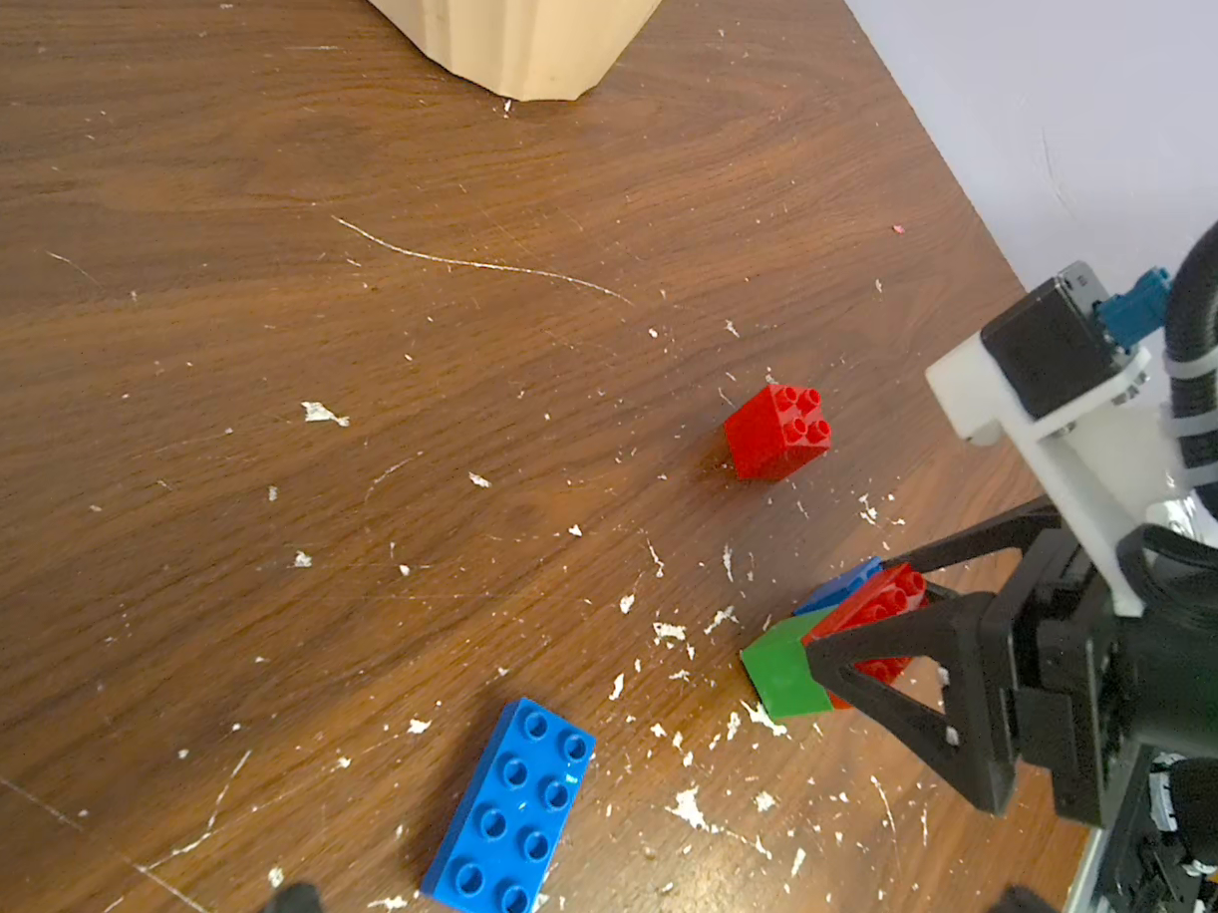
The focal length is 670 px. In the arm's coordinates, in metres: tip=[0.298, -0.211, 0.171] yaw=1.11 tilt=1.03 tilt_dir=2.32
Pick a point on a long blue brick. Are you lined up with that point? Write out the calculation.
Long blue brick: pixel (484, 877)
Spot straight below the gripper: (407, 880)
Offset right in the image ≈ 0.018 m
Offset up in the image ≈ 0.001 m
Image right, in the arm's axes = (cos(yaw), sin(yaw)) = (cos(1.11), sin(1.11)) = (0.445, 0.896)
Image up, in the arm's axes = (-sin(yaw), cos(yaw)) = (-0.896, 0.445)
Move = offset right * image right + offset up * image up = 0.018 * (0.445, 0.896) + 0.001 * (-0.896, 0.445) = (0.007, 0.017) m
Target = tip + move = (0.298, -0.211) + (0.007, 0.017) = (0.305, -0.194) m
Length of the move = sqrt(0.007^2 + 0.017^2) = 0.018 m
Lined up (within 0.02 m)? 0.018 < 0.02, so yes
